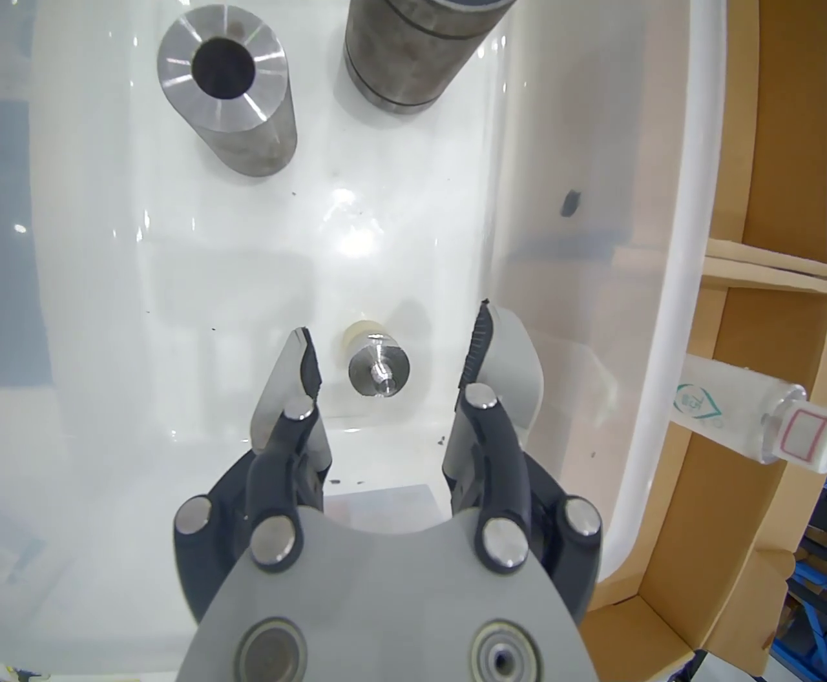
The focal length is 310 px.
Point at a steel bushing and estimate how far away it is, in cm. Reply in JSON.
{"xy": [226, 97], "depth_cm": 9.7}
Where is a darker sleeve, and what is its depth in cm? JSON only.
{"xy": [419, 45], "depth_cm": 9.7}
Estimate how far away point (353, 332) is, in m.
0.159
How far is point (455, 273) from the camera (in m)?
0.171
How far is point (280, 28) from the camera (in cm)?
12.9
